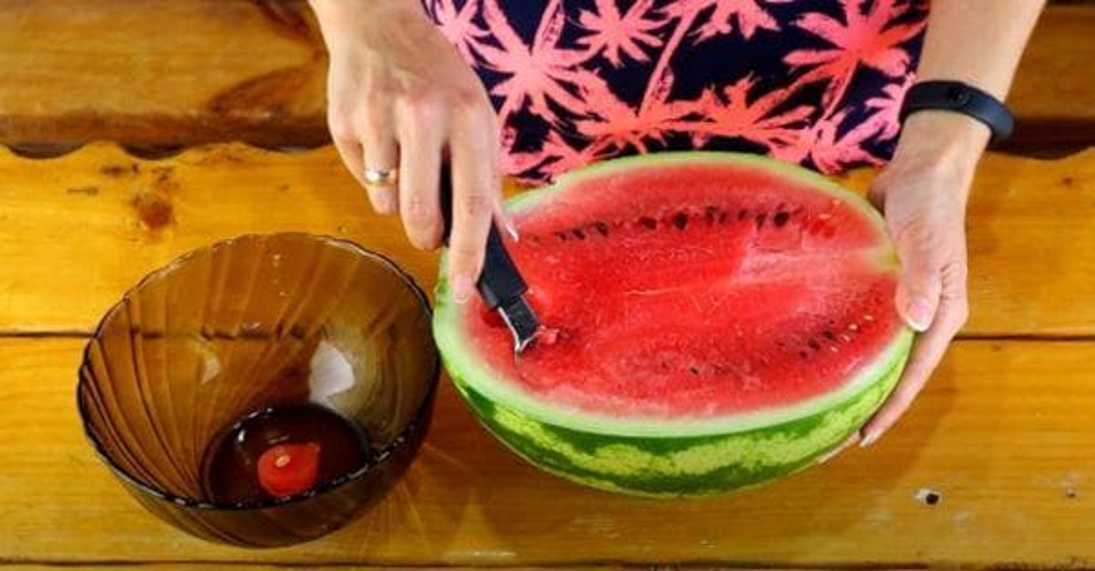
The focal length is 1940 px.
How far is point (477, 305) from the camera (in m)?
1.122
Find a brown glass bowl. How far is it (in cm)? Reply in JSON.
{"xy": [252, 365], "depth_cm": 118.6}
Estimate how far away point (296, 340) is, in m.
1.192
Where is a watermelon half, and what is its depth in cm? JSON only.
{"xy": [687, 325], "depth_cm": 111.5}
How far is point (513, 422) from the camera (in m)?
1.076
